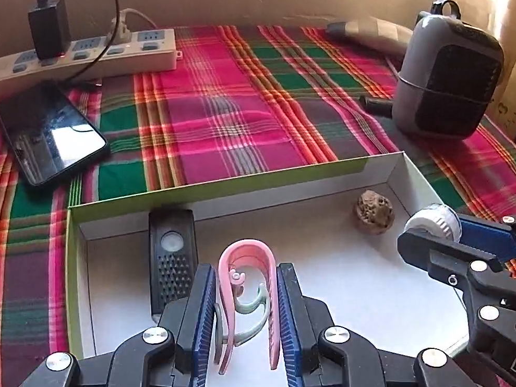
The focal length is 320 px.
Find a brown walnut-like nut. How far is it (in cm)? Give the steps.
Pixel: (372, 211)
Edge pixels: (365, 228), (383, 195)
Span in the image = sqrt((383 - 365)^2 + (228 - 195)^2) = 38 px
Actual span ≈ 2.5 cm
Depth = focal length * actual span / span in the image = 320 * 2.5 / 38 = 21.1 cm
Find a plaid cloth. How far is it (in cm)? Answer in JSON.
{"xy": [217, 109], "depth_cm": 29.3}
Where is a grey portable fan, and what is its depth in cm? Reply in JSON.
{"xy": [445, 77], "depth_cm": 24.6}
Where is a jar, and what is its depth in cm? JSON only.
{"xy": [435, 221], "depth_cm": 13.3}
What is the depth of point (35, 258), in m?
0.18
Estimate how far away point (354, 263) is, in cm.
20.1
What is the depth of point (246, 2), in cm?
46.2
